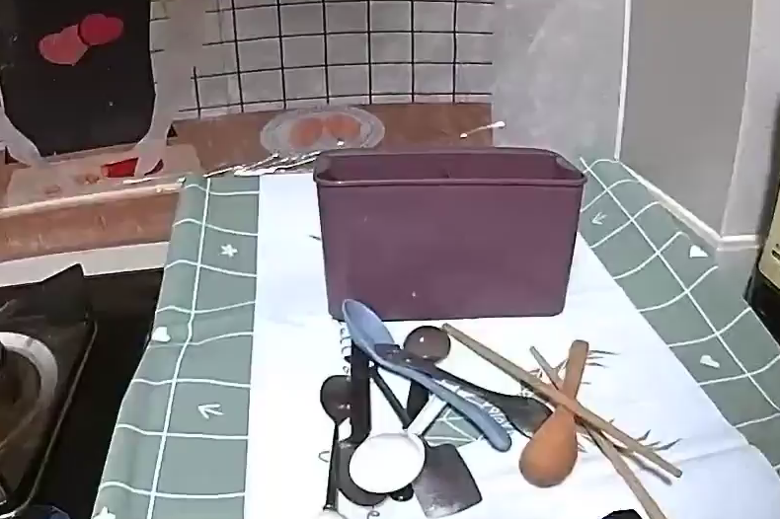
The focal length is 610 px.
**Which horizontal direction in the image must a gripper holding the wooden spoon located at (551, 454) go to deliver it to the blue spoon located at (364, 329), left or right?**
left

**After turning the image 90 degrees clockwise, is the wooden spoon located at (551, 454) above or below the white spoon located at (391, 458)?**
below

